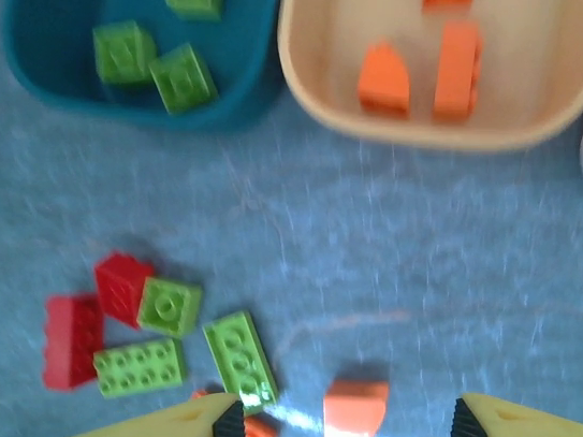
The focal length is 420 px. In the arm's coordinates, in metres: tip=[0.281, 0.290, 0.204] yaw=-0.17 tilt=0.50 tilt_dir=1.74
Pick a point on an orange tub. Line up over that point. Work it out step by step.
Orange tub: at (547, 48)
Spot straight below the gripper: (397, 311)
Gap right in the image ≈ 0.093 m
Gap up in the image ≈ 0.164 m
Image right, in the arm's axes = (cos(yaw), sin(yaw)) = (cos(-0.17), sin(-0.17)) = (0.986, -0.169)
Image up, in the arm's axes = (-sin(yaw), cos(yaw)) = (0.169, 0.986)
Move = gap right × image right + gap up × image up = 0.093 × (0.986, -0.169) + 0.164 × (0.169, 0.986) = (0.119, 0.146) m
Goal = tip + move = (0.281, 0.290) + (0.119, 0.146) = (0.400, 0.436) m
Distance to move = √(0.119² + 0.146²) = 0.188 m
Lined up to begin with (within 0.02 m)? 0.188 ≥ 0.02, so no
